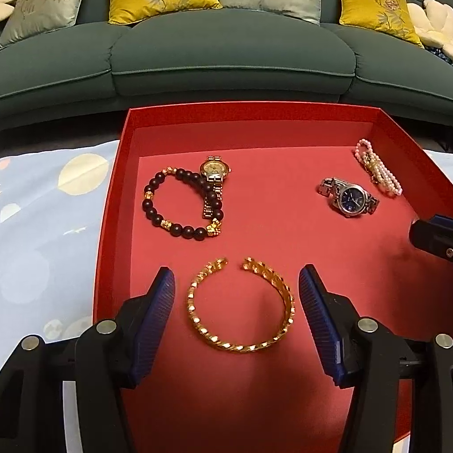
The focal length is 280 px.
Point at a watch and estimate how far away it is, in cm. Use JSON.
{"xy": [351, 200], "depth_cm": 19.9}
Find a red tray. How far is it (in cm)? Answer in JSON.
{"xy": [213, 415], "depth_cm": 10.5}
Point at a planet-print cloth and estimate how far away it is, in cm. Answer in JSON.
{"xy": [11, 251], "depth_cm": 15.1}
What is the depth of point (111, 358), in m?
0.064
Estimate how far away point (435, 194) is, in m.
0.184
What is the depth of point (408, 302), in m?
0.153
